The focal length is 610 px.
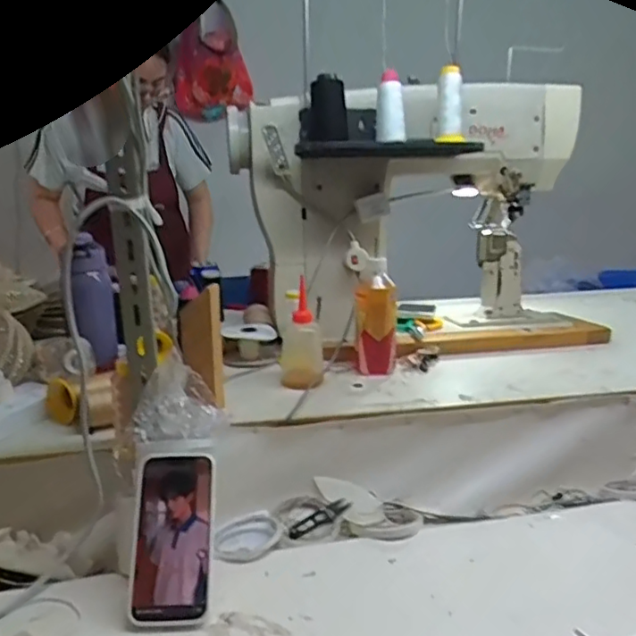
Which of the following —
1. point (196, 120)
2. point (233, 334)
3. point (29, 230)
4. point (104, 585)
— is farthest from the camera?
point (196, 120)

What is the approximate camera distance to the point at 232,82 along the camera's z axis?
231.5 cm

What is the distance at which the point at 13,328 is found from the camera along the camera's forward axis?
874mm

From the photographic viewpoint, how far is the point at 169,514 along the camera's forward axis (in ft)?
2.101

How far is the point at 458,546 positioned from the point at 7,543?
0.532 metres

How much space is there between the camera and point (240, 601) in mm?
636

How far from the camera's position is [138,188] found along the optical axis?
0.662m

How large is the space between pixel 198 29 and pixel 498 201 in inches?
62.26

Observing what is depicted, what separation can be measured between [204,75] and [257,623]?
6.943ft

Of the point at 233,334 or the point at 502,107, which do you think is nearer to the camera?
the point at 233,334

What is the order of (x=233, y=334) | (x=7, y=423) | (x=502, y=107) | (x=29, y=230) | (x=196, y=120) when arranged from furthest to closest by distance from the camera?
(x=196, y=120), (x=29, y=230), (x=502, y=107), (x=233, y=334), (x=7, y=423)

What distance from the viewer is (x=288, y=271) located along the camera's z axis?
1.053 m

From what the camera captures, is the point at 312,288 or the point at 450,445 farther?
the point at 312,288

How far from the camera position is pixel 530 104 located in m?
1.063

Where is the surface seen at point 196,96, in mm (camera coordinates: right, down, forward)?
(-470, -852, 2338)

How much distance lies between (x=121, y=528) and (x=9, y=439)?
22.5 cm

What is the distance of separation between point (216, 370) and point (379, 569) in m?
0.322

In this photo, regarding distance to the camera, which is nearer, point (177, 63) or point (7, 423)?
point (7, 423)

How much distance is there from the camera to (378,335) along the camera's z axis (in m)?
0.946

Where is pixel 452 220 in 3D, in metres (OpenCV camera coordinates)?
(0.280, -0.204, 1.264)

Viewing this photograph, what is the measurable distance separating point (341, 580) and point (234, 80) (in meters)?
2.066

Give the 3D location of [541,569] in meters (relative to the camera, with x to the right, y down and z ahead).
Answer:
(0.247, 0.277, 0.669)

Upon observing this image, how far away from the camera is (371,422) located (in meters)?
0.849
